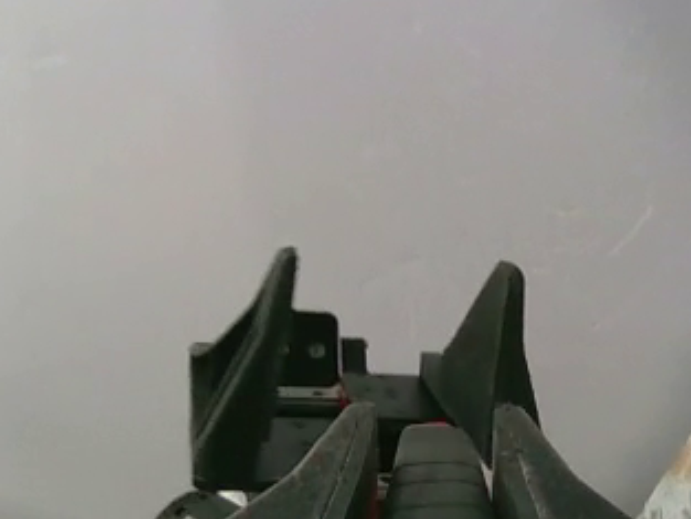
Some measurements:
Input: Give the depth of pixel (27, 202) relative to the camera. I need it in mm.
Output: 804 mm
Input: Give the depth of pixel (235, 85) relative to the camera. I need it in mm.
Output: 792 mm
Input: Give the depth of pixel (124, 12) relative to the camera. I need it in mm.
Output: 787 mm
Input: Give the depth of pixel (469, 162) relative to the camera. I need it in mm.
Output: 795 mm
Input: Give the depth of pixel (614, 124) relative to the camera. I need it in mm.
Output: 789 mm
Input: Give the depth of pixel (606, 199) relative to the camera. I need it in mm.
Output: 797 mm
